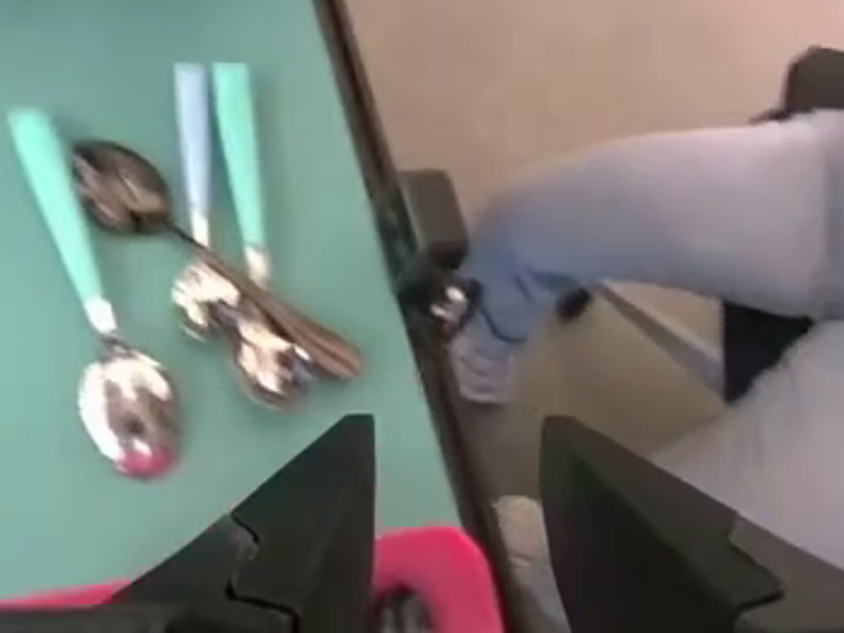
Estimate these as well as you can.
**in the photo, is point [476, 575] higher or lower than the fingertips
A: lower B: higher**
A

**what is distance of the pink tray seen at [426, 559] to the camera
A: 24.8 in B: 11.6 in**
B

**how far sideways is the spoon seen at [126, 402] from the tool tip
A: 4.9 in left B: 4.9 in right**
A

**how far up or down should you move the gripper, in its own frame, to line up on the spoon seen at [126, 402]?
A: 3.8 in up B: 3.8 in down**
B

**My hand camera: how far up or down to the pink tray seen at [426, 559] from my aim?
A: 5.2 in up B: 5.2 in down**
B

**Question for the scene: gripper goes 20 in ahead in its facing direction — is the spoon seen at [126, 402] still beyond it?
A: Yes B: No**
B

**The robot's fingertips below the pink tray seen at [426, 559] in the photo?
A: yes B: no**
B

